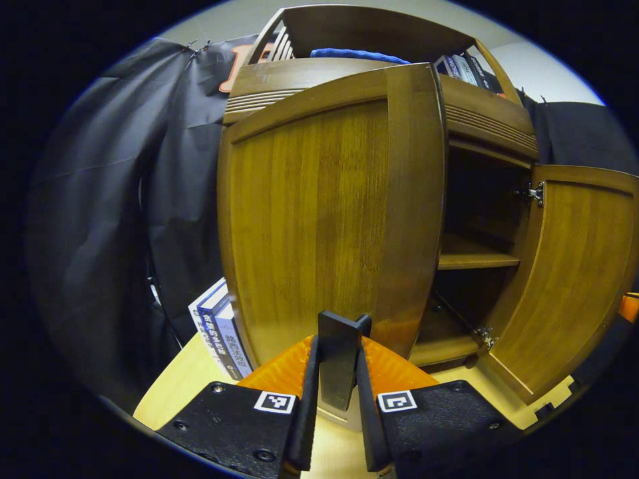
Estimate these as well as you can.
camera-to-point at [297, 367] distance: 3.6 inches.
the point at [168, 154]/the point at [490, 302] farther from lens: The point at [168, 154].
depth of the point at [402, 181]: 4.2 inches.
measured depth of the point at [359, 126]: 4.6 inches.
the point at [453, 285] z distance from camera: 21.5 inches.
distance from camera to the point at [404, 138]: 3.8 inches.
